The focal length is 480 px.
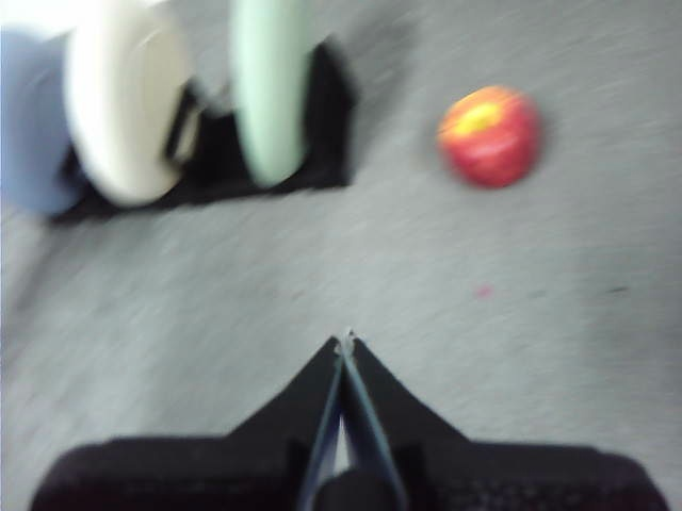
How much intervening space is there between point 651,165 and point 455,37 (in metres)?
0.238

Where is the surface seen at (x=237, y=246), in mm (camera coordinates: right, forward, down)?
(-112, 478, -7)

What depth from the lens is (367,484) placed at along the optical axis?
7.7 centimetres

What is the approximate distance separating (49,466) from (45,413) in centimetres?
5.4

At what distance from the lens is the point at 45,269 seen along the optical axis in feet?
1.866

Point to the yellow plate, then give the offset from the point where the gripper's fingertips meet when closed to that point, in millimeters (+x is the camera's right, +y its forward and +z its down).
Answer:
(122,105), offset (-184, 257, -146)

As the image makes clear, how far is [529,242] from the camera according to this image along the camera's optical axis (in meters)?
0.373

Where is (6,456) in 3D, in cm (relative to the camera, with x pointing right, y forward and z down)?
(-33.2, 46.2, 19.6)

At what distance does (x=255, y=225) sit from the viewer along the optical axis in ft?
1.584

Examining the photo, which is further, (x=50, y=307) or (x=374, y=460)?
(x=50, y=307)

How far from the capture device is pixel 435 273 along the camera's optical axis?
15.31 inches

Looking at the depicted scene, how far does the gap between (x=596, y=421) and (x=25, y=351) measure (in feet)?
1.799

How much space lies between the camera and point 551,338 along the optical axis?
0.336 metres

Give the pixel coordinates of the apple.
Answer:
[489, 135]

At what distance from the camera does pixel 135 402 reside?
1.432 feet

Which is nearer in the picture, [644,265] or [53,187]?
[644,265]

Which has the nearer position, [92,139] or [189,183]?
[92,139]

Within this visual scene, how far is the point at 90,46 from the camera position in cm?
36.1

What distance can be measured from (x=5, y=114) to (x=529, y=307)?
0.478m
